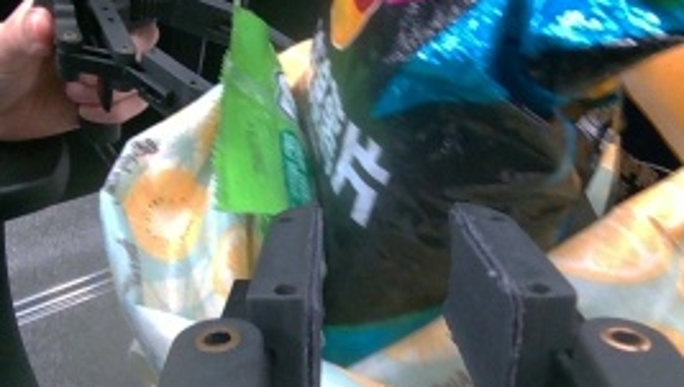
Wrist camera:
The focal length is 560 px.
depth at the spot at pixel (206, 98): 227 mm.
depth at the spot at pixel (293, 349): 71 mm.
foreground pick, the spot at pixel (457, 272) vs the spot at pixel (277, 324): The spot at pixel (277, 324).
the spot at pixel (582, 16) vs the spot at pixel (598, 378) nearer camera: The spot at pixel (598, 378).
